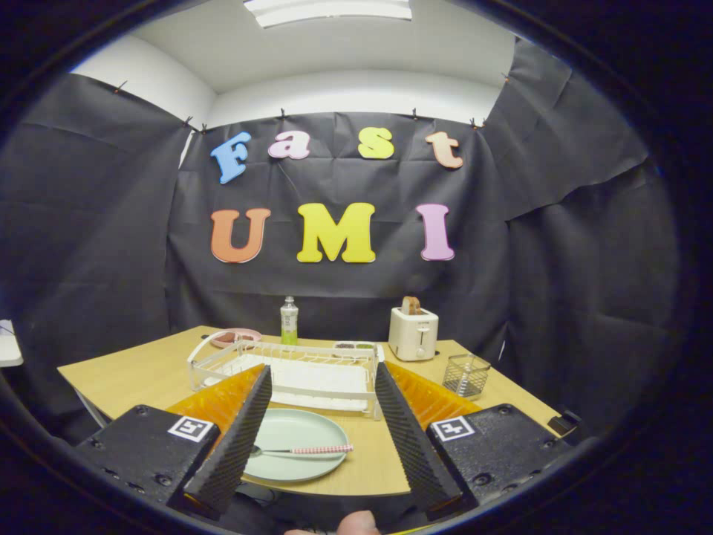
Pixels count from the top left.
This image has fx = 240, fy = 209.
What's the camera's distance to the white toaster near [413, 333]? Measure in centimetres. Format: JSON

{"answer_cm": 68.5}

Let me check the distance from pixel [509, 323] to the green bottle near [289, 321]. Measure in centimetres. Format: JSON

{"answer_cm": 103.3}

The green bottle near [289, 321] further away than pixel [229, 167]? Format: JSON

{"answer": false}

Give me the range from the camera to pixel [240, 331]. Measure in centimetres. Format: JSON

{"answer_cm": 86.0}

